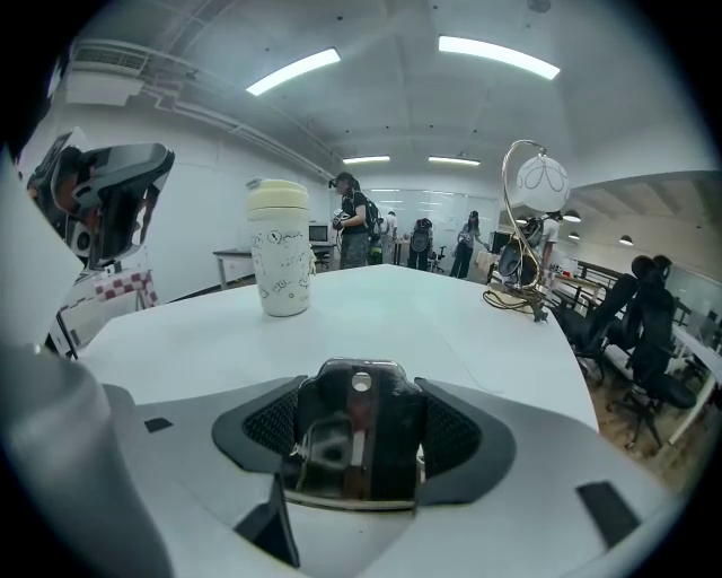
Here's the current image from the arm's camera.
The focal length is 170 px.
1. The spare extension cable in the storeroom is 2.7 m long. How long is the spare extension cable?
The spare extension cable is 2.7 m long.
2. Order the spot at <486, 222> and the spot at <490, 269> by distance to the camera: which is closest?
The spot at <490, 269> is in front.
3. Check if the spot at <503, 266> is closer to camera than the spot at <296, 207>.
Nope
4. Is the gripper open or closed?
Open, jaws apart
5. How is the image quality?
The image is wide and distorted, with dark corners and slightly soft detail.
6. Is the cream lidded tumbler near <280, 247> at less than 0.09 metres from the camera?
Nope
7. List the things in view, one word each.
Tumbler, table, people, chairs, lights, gripper
